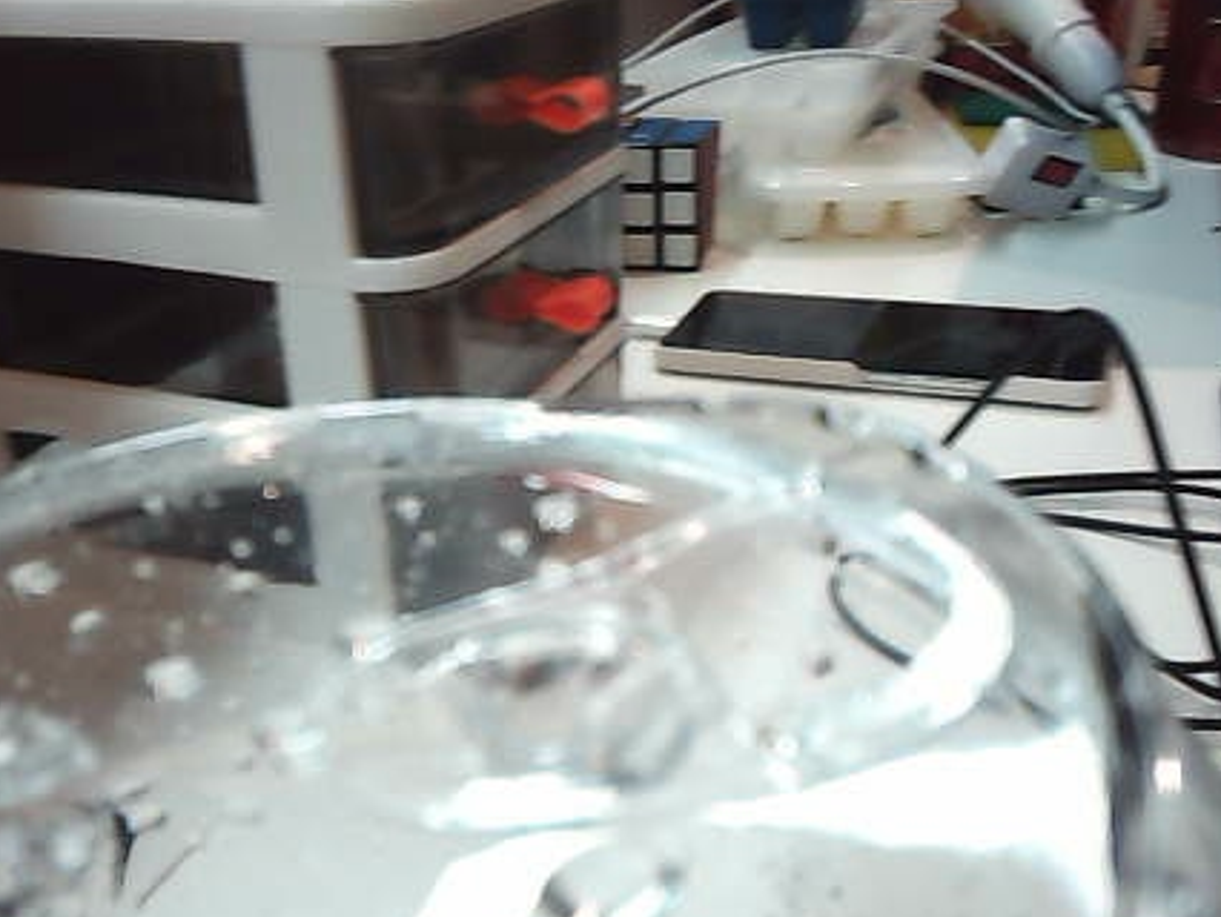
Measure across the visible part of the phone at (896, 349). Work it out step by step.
Physical size ≈ 16.2 cm
Edge pixels: (664, 336), (1107, 361)
Apparent size = sqrt((1107 - 664)^2 + (361 - 336)^2) = 444 px
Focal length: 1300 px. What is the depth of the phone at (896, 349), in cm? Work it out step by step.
Distance = focal length * physical size / apparent size = 1300 * 16.2 / 444 = 47.4 cm
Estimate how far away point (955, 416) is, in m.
0.452
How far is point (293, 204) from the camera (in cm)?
28.2
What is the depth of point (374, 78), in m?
0.267
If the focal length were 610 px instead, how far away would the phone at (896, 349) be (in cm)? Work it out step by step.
Distance = focal length * physical size / apparent size = 610 * 16.2 / 444 = 22.3 cm
